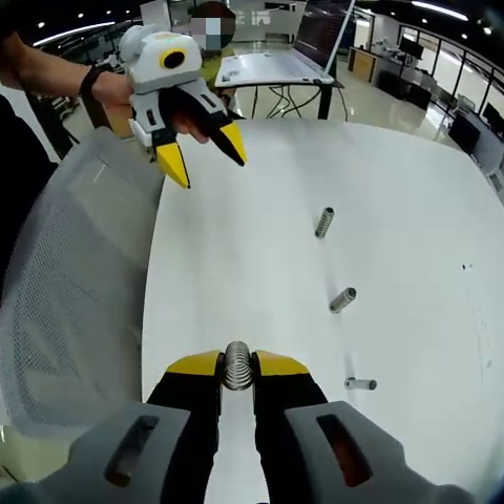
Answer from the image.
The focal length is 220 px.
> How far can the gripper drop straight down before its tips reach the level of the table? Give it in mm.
133 millimeters
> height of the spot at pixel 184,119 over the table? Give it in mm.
162 millimeters
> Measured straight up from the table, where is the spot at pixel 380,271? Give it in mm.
0 millimeters
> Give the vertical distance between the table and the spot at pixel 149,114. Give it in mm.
190 millimeters
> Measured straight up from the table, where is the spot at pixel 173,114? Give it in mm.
169 millimeters
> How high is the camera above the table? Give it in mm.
273 millimeters
